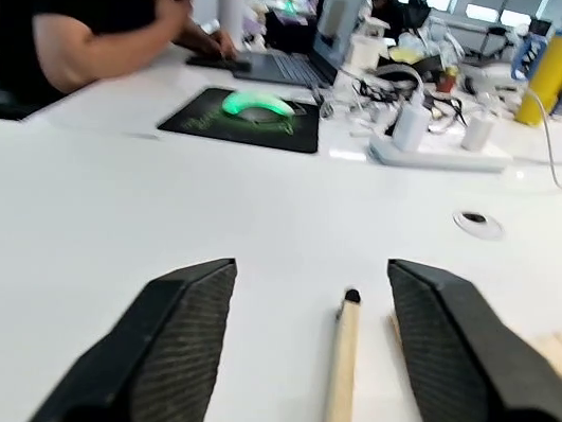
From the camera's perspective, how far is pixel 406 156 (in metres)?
0.476

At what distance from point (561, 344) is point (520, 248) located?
0.522 feet

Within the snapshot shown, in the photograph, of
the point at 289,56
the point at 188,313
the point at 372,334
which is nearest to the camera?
the point at 188,313

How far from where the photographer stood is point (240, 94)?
58.8 cm

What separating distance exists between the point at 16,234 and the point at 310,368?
0.855ft

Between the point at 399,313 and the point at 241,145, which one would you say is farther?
the point at 241,145

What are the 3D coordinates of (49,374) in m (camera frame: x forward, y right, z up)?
(0.183, -0.130, -0.092)

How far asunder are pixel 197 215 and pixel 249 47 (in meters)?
0.975

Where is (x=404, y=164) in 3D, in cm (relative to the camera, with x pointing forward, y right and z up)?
(48.6, 18.9, 7.0)

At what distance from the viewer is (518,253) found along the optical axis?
1.059ft

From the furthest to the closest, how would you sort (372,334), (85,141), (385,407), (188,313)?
(85,141) → (372,334) → (385,407) → (188,313)

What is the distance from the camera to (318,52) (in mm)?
1004

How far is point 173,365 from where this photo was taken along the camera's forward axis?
62mm

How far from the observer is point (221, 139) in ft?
1.626

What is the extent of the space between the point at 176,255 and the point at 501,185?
1.546 feet

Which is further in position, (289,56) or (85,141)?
(289,56)

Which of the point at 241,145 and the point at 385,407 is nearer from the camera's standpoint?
the point at 385,407

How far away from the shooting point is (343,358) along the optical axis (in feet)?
0.615

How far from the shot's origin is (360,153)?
1.701 feet

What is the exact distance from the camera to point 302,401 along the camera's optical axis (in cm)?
17.9

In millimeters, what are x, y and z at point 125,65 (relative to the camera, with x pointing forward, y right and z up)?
(698, -302, 282)

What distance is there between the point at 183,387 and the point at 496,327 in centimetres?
6.4

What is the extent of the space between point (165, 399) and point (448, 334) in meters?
0.056
